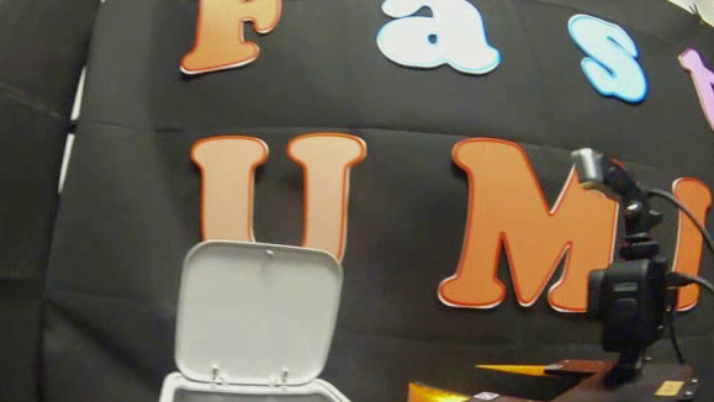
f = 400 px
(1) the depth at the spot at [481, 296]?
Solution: about 69.8 centimeters
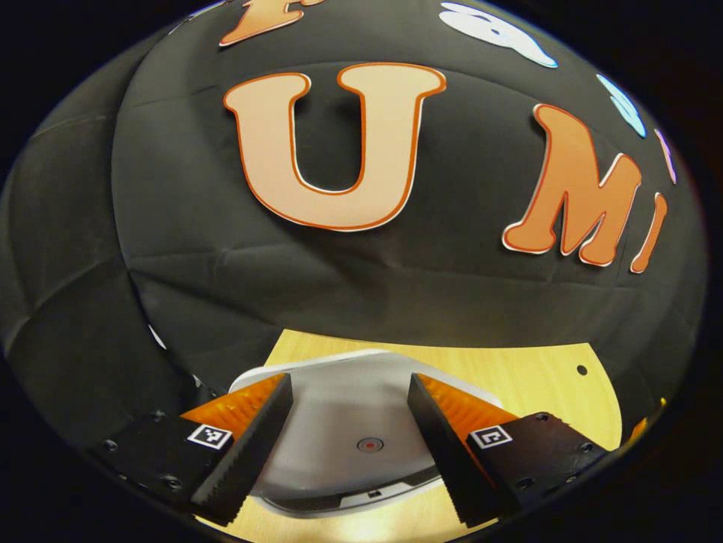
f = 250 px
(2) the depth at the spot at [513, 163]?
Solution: about 30.0 centimeters
